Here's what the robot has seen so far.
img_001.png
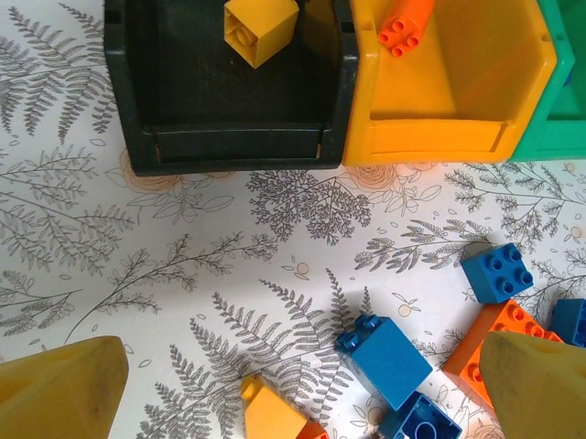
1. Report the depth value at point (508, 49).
~8.8 inches
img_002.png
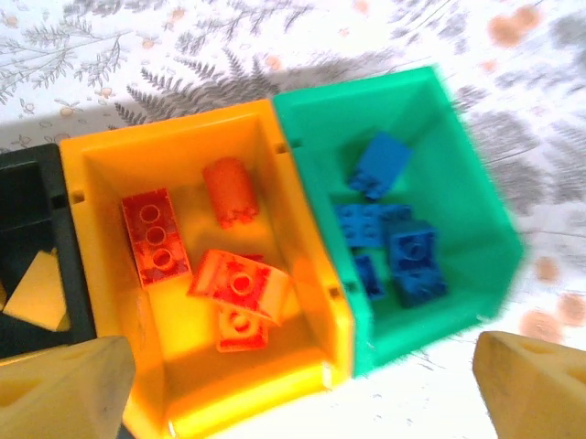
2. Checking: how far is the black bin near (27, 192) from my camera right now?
~8.2 inches
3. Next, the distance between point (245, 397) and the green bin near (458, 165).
~7.8 inches
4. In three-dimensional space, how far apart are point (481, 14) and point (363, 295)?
~14.1 inches
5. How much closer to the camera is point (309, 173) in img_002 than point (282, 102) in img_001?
1.6 inches
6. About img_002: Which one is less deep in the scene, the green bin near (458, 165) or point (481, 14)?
the green bin near (458, 165)
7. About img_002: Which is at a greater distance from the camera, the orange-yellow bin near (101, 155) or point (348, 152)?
point (348, 152)
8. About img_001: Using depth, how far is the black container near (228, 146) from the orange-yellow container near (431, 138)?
~4.9 inches
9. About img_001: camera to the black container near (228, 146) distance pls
~7.8 inches
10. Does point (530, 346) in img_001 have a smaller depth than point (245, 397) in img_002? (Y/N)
Y
